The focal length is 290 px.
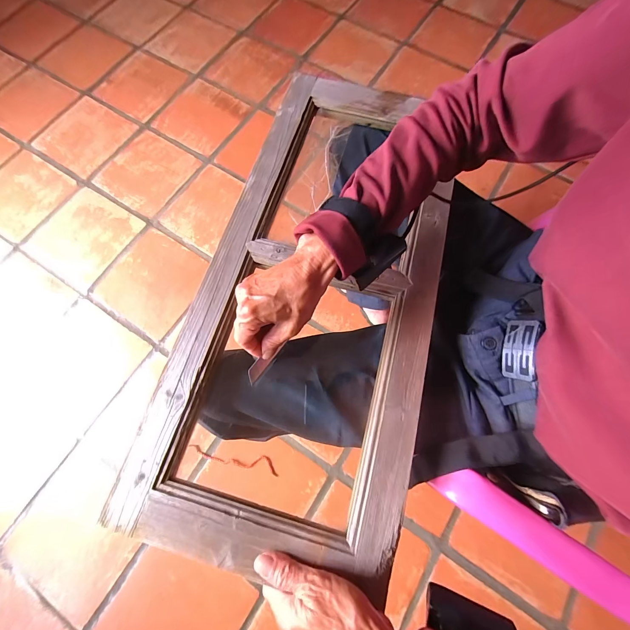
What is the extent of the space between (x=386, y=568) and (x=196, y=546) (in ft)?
0.61

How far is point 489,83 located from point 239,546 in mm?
486

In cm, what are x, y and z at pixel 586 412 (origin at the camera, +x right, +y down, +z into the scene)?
(21.1, 7.6, 22.7)

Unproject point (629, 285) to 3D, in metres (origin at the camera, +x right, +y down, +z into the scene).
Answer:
(0.233, -0.022, 0.217)

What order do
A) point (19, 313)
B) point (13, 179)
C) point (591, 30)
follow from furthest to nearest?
point (13, 179) → point (19, 313) → point (591, 30)

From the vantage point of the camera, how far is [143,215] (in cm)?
99.8

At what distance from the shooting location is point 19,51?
1419 millimetres

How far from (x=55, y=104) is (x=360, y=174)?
4.850 ft

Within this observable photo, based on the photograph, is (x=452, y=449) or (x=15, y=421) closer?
(x=452, y=449)

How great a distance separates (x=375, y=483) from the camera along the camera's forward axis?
0.990 feet

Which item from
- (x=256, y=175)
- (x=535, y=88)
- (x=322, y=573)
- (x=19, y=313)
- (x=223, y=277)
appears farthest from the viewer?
(x=19, y=313)

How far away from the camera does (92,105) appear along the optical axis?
3.685ft

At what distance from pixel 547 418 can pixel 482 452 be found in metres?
0.08

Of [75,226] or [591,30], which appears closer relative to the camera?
[591,30]

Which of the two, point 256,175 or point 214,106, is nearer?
point 256,175

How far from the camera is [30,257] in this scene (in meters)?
0.94

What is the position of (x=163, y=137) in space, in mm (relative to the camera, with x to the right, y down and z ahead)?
(-567, -666, 1097)

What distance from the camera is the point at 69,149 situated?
3.543ft

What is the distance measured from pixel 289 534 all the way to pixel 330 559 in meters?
0.04

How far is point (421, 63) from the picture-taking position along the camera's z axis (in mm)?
1219

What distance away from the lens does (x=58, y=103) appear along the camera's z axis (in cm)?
111.7

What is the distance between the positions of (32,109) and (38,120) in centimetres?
5.9

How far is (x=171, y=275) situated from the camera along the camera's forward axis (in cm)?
92.7
